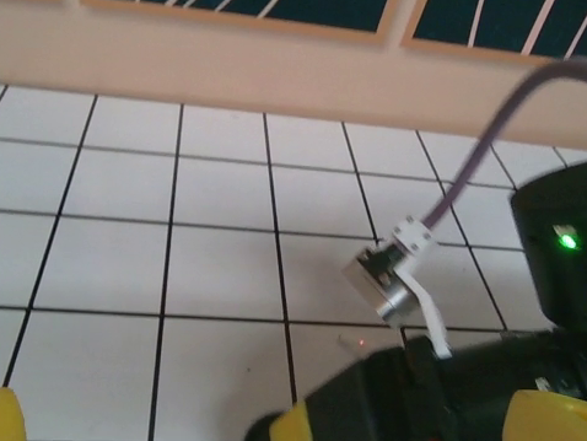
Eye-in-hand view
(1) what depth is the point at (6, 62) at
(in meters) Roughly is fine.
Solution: About 0.52m.
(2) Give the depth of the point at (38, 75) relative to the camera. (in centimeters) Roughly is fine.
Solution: About 54cm.
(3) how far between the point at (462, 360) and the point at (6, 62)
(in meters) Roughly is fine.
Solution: About 0.55m.
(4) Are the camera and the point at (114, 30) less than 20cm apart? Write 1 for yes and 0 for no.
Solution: 0
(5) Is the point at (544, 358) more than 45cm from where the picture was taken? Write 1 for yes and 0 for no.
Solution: 0
